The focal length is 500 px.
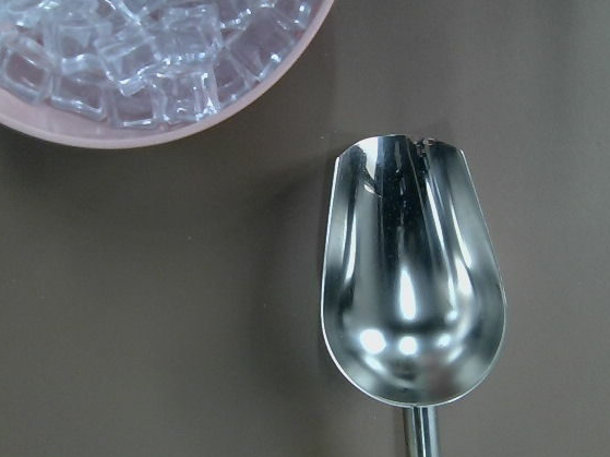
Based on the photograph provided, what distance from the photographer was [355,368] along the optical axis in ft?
0.881

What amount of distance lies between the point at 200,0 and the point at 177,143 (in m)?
0.088

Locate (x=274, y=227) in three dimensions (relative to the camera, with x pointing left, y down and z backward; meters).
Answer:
(0.018, -0.001, -0.303)

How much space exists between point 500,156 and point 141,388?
0.856 ft

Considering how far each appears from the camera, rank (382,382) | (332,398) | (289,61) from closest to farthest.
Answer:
(289,61)
(382,382)
(332,398)

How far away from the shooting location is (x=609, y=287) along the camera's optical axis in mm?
302

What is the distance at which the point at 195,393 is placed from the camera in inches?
12.44

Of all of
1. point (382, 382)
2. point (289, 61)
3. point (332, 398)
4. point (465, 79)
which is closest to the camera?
point (289, 61)

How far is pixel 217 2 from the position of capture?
0.235 m

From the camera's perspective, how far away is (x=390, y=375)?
27.5 cm

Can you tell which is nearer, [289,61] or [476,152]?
[289,61]

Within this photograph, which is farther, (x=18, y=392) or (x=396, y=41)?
(x=18, y=392)

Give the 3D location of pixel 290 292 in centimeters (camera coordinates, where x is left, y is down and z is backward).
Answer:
(0.9, 3.9, -30.9)

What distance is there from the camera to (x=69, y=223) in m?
0.306

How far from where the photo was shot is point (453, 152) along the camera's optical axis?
27.8 cm

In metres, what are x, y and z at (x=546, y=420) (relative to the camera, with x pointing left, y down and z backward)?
(-0.150, 0.120, -0.312)

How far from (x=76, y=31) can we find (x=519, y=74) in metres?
0.234

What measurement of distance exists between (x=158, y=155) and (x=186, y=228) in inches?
1.81

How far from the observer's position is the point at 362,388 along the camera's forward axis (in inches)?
10.32

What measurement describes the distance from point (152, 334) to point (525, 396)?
0.235 m

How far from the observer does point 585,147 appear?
29.3 cm

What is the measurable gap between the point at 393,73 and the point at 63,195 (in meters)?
0.208

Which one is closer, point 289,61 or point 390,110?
point 289,61
